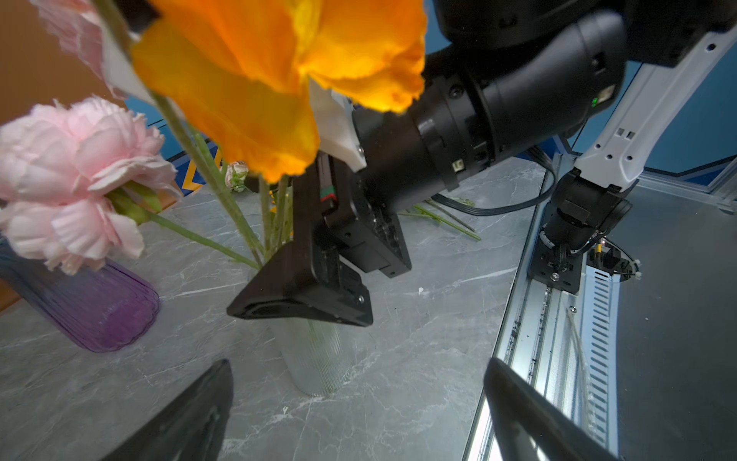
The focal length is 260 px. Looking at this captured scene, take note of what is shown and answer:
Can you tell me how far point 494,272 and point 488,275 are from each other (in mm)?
13

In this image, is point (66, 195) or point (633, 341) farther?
point (633, 341)

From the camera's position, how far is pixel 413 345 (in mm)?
369

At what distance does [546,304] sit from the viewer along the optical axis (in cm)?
40.0

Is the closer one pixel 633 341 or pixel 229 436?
pixel 229 436

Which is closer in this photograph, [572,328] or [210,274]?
[572,328]

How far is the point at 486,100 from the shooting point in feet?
0.337

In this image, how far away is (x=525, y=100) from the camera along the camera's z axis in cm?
10.1

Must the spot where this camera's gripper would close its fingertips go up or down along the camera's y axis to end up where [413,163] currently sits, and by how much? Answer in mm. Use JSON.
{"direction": "up", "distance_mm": 77}

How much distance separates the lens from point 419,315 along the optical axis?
1.305ft

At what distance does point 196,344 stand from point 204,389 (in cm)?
39.1

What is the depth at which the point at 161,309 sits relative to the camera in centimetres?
43.1

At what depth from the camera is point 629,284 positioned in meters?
0.411

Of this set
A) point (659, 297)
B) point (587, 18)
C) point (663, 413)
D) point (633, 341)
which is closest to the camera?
point (587, 18)

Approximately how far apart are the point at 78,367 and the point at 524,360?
634 millimetres

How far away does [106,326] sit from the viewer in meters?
0.358

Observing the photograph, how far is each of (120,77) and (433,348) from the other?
1.293 feet

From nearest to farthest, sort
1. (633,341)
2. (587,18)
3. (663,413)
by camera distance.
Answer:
1. (587,18)
2. (663,413)
3. (633,341)

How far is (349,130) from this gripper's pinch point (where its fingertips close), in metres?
0.096

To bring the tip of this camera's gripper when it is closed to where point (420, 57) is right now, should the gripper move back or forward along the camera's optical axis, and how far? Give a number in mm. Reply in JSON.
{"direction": "back", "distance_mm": 34}

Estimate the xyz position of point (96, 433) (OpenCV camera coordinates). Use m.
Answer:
(-0.327, 0.242, 0.320)

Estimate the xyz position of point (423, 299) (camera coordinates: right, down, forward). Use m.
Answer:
(0.103, 0.111, 0.416)

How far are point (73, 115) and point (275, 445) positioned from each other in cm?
34.5

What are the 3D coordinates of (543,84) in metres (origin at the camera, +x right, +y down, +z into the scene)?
(0.071, -0.050, 0.098)

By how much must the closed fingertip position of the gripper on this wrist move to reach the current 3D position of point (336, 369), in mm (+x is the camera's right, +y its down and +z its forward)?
(-27, 112, 219)

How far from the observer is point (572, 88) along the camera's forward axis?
3.85 inches

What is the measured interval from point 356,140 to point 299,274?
0.063 metres
